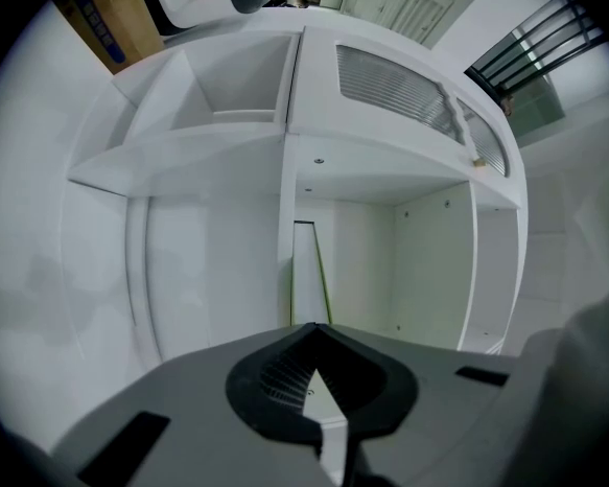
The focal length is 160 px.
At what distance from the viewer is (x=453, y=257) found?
23.5cm

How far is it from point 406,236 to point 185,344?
0.719 meters

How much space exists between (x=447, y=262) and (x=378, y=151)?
0.860ft

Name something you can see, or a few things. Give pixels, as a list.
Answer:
- book [307,272]

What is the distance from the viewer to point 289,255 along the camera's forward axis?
0.162 metres

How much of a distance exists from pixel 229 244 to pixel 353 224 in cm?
33.6

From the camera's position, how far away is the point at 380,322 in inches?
16.51

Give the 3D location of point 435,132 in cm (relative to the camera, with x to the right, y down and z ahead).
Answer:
(20.0, -17.6, 17.0)

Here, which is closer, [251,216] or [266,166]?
[266,166]

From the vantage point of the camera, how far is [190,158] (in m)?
0.201

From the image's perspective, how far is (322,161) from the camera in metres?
0.221

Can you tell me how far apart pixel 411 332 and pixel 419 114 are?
1.577 feet

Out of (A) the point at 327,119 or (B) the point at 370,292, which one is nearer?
(A) the point at 327,119

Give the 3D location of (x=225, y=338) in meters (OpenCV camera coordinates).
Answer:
(-0.229, 0.267, 0.386)

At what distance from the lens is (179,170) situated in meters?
0.235

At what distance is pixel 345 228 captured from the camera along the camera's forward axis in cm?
41.4

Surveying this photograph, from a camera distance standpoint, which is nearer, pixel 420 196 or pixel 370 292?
pixel 420 196

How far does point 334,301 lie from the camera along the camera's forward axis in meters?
0.407
